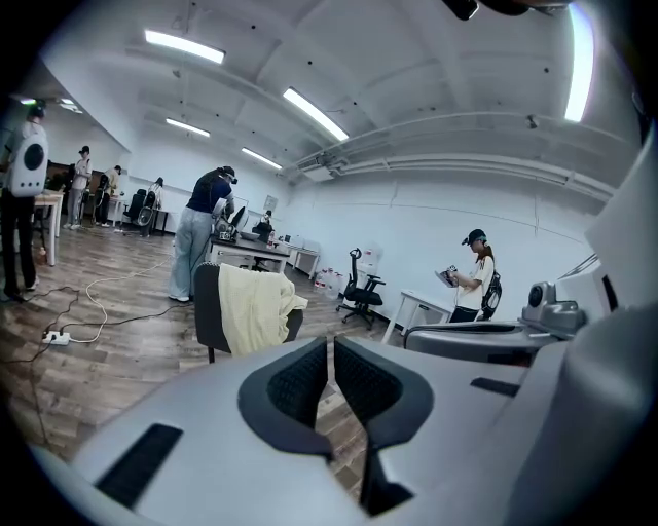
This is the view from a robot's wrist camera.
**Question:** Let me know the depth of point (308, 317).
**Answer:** 194.1 centimeters

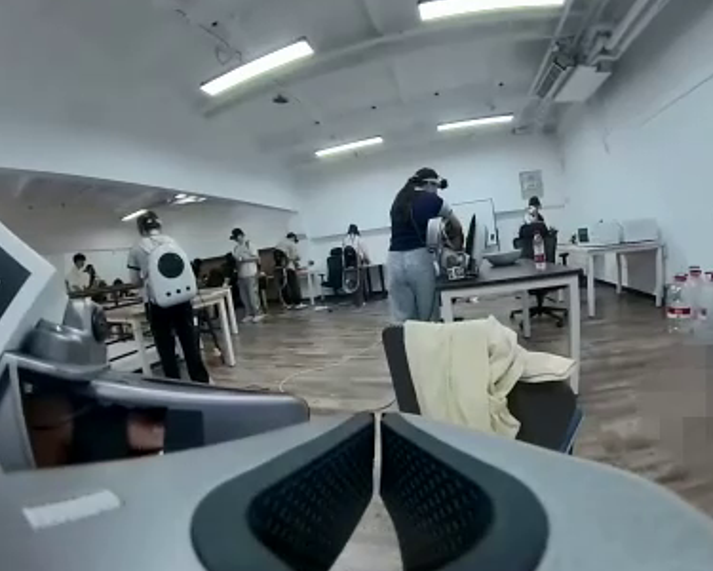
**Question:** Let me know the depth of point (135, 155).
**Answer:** 280.4 centimeters

